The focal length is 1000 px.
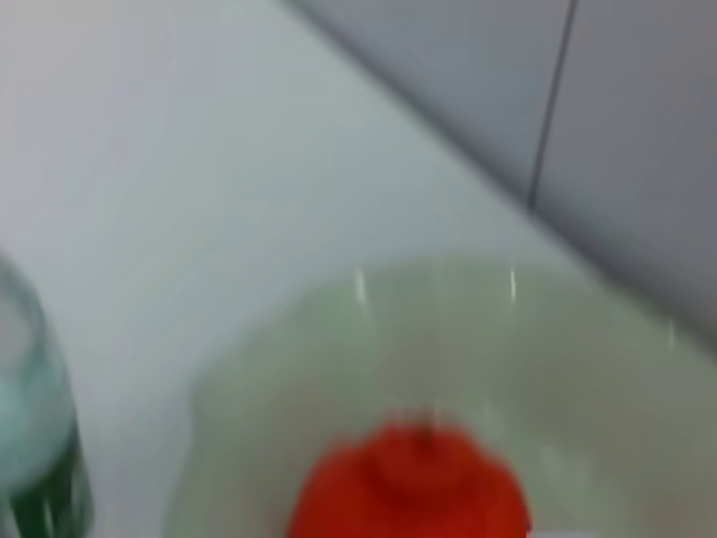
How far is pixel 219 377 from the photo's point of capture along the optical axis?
373 mm

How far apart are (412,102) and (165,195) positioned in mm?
164

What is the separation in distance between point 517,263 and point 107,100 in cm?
25.9

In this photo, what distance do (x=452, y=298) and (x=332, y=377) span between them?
0.197 feet

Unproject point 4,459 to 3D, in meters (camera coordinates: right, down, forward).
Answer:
(-0.104, 0.056, 0.294)

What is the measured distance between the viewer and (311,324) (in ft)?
1.31

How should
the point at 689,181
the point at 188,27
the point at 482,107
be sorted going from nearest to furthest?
1. the point at 689,181
2. the point at 482,107
3. the point at 188,27

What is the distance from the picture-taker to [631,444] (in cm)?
39.9

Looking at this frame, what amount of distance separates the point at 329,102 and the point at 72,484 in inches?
12.95

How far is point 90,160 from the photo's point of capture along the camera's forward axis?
548mm

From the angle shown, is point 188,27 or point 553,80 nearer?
point 553,80

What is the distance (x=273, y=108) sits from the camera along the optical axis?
0.59 meters

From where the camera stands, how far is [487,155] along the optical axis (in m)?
0.56

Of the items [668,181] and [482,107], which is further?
[482,107]

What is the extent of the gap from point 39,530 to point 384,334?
0.512 ft

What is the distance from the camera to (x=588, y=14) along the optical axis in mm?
460

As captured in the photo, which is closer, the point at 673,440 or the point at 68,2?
the point at 673,440

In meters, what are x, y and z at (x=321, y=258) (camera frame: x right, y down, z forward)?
(-0.019, -0.005, 0.501)

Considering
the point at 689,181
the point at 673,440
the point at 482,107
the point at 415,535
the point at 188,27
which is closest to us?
the point at 415,535

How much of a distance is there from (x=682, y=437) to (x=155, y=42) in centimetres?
41.0

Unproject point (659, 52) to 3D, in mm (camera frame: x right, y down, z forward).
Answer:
(128, -92, 435)

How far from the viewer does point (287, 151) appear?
56.2 centimetres

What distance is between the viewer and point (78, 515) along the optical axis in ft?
1.10
